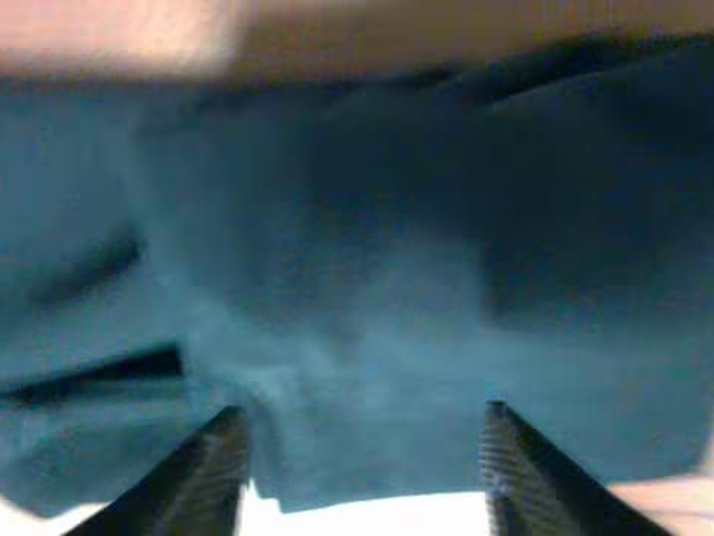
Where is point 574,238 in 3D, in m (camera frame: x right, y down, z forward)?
(0.063, -0.008, 0.139)

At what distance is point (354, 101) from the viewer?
13.5cm

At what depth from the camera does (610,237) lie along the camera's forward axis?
0.455 ft

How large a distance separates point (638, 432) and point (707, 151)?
98mm

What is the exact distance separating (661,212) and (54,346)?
19.5cm

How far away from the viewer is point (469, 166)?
135 mm

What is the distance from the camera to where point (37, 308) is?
6.19 inches

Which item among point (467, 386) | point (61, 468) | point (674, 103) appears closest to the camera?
point (674, 103)

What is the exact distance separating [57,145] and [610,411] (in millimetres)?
198

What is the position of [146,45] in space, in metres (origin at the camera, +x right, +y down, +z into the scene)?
(-0.061, -0.065, 0.139)

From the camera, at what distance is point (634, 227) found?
138 mm

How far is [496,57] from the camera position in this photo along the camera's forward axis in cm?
13.5

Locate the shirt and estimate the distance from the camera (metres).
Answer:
(412,252), 0.138 metres

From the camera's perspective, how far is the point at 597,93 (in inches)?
5.18

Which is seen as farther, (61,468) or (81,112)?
(61,468)

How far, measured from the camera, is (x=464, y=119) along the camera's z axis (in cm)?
13.4

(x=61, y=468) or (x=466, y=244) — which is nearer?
(x=466, y=244)

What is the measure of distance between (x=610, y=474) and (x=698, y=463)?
0.120ft
